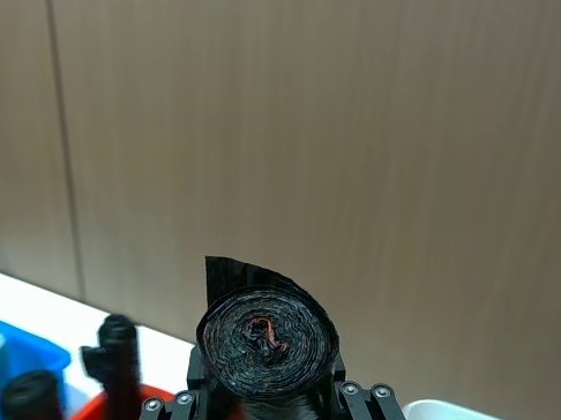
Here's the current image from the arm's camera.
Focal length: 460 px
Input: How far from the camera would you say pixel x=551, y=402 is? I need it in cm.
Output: 45.4 cm
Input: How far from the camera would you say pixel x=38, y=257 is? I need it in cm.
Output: 71.1 cm
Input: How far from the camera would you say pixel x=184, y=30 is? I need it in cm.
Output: 49.1 cm
